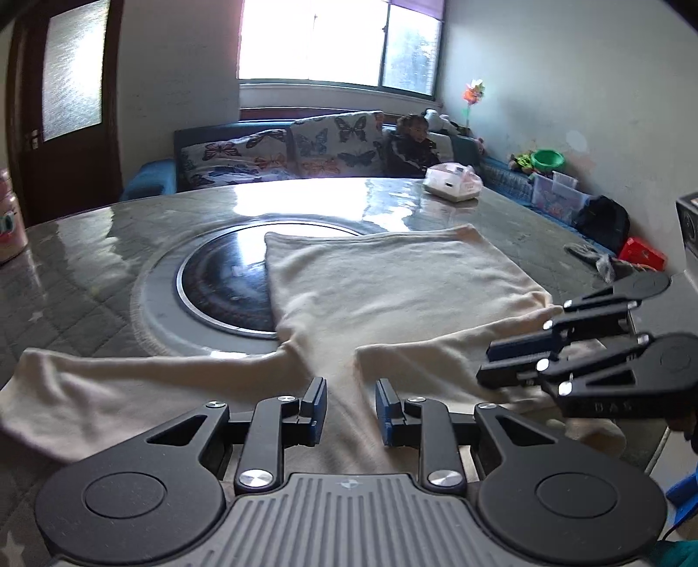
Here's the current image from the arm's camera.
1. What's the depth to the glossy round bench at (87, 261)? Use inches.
11.9 inches
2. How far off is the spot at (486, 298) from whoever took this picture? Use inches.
11.5 inches
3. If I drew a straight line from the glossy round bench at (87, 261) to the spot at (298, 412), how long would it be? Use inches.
14.8 inches
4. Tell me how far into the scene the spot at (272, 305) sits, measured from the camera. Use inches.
10.2 inches
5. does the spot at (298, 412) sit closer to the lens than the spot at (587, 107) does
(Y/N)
Y
